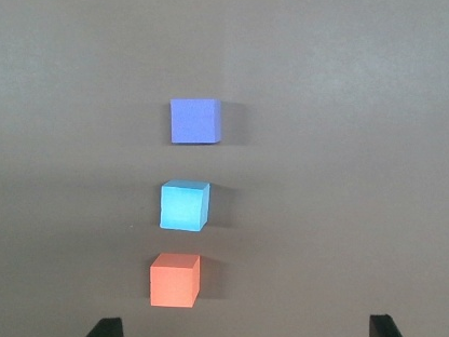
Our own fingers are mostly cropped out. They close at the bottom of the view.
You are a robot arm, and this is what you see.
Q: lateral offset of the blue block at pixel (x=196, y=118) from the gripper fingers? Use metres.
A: Left by 0.091 m.
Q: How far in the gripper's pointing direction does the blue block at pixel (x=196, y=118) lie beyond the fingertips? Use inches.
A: 16.4 in.
